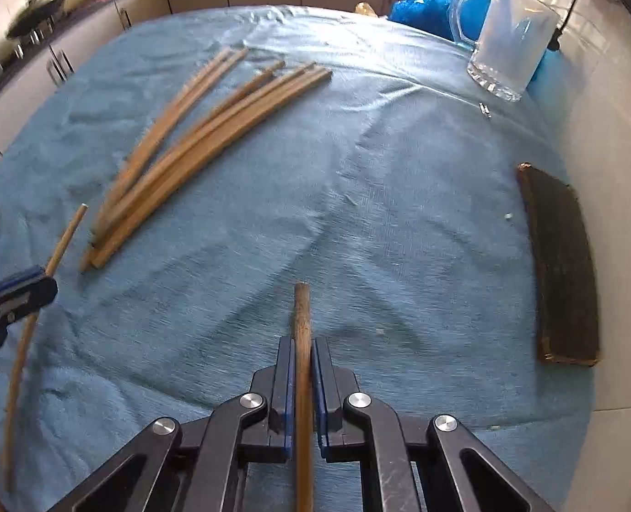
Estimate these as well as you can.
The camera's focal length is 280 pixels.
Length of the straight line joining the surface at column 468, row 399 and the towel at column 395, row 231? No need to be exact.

approximately 10 cm

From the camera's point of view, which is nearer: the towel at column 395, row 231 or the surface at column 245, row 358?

the surface at column 245, row 358

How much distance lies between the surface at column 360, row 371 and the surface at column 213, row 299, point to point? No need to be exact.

approximately 8 cm

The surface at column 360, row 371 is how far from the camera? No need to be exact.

approximately 12 cm

